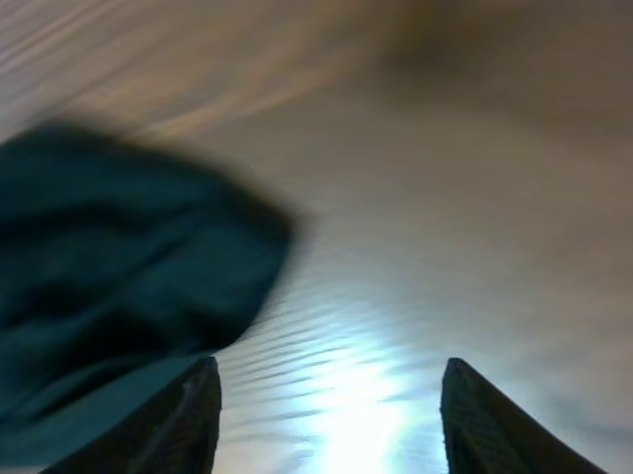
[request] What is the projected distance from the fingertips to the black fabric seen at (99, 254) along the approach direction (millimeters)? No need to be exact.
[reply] 146
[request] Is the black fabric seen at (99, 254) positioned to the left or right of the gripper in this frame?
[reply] left
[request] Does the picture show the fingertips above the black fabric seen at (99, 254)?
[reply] no
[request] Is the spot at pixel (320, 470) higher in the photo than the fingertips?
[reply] no
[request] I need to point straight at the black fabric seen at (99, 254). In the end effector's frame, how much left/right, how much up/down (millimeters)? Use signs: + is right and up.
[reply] [-134, -41]
